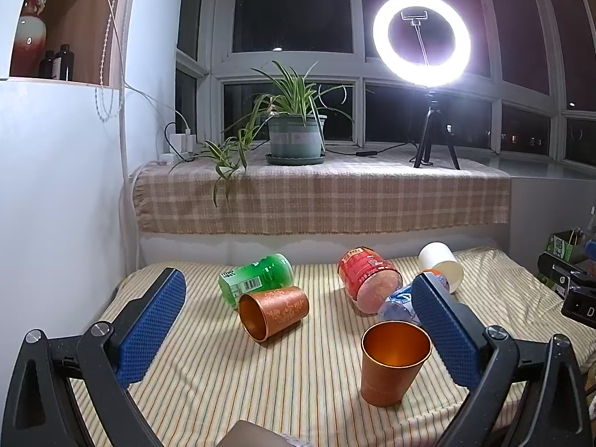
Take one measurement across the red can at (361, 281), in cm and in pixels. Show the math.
Real span ≈ 7.5 cm
Edge pixels: (349, 295), (384, 259)
Span in pixels = √((384 − 349)² + (295 − 259)²) = 50 px
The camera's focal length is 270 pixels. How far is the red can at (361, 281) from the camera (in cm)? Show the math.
Depth = focal length × real span / span in pixels = 270 × 7.5 / 50 = 40.5 cm
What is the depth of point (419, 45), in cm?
58.2
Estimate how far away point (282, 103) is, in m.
0.619
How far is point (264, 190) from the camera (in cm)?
54.8
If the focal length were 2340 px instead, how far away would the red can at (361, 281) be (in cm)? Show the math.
Depth = focal length × real span / span in pixels = 2340 × 7.5 / 50 = 351.0 cm
